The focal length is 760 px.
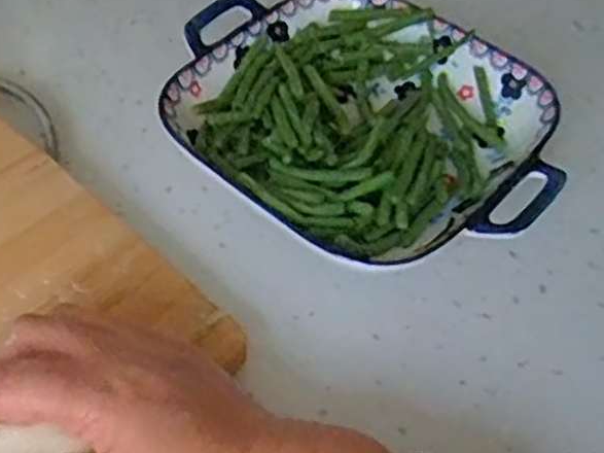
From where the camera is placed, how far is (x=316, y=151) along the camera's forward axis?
39.0cm

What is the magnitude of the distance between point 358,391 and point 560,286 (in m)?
0.125

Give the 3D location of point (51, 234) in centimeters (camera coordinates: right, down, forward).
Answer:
(-12.6, 0.4, 37.1)

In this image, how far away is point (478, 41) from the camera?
0.463 metres

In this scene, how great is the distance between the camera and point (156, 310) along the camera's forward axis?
0.331 metres

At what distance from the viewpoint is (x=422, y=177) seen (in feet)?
1.313

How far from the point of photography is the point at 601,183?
444 mm

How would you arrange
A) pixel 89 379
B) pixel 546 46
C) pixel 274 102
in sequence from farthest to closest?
pixel 546 46 → pixel 274 102 → pixel 89 379

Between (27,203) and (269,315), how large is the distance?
13.8cm

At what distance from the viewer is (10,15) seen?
1.704 feet

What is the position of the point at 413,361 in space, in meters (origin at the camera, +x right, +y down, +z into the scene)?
(0.053, 0.065, 0.366)

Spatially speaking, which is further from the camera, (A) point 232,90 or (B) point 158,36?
(B) point 158,36

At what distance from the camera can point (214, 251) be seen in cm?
39.9

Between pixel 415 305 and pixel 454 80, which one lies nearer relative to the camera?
pixel 415 305

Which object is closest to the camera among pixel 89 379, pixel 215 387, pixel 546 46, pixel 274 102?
pixel 89 379

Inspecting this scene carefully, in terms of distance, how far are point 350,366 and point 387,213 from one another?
79 millimetres

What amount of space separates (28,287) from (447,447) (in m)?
0.207

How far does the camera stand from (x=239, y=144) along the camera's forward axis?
1.340ft

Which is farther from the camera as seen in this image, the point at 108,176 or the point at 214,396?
the point at 108,176

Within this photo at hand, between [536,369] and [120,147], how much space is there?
0.255m

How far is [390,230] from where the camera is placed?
0.384 m

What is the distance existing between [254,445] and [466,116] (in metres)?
0.254

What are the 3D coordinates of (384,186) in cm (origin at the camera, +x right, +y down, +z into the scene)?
(4.0, -1.9, 38.2)
